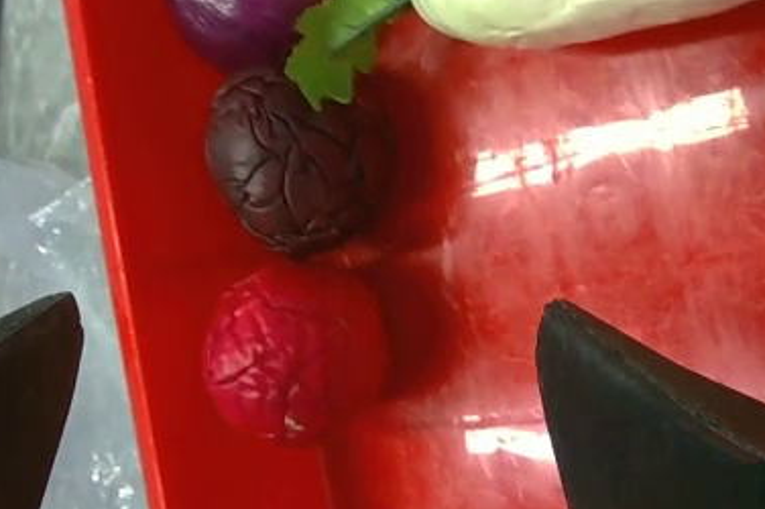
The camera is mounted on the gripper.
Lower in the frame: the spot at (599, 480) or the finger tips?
The spot at (599, 480).
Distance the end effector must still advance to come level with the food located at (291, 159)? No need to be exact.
Approx. 0.10 metres.
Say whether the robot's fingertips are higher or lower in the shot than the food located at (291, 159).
Lower.
